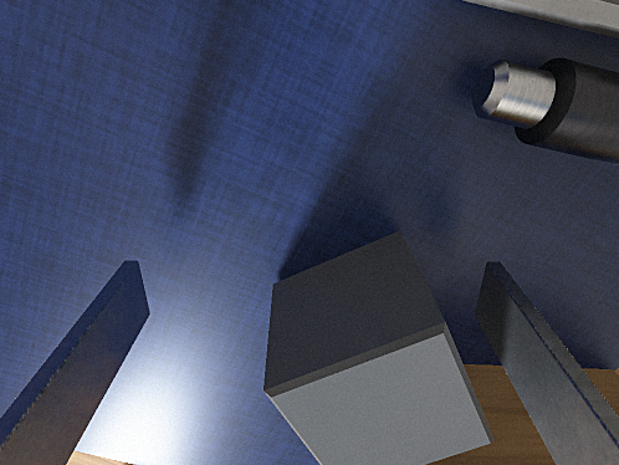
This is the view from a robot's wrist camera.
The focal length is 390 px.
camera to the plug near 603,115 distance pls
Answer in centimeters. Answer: 7.6 centimeters
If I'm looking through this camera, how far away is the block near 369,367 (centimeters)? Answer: 7.8 centimeters
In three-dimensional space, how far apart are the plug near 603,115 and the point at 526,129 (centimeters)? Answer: 1.4 centimeters
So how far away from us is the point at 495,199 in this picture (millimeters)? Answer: 104 millimeters
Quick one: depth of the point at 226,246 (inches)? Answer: 4.3 inches
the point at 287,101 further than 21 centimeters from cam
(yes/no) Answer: no
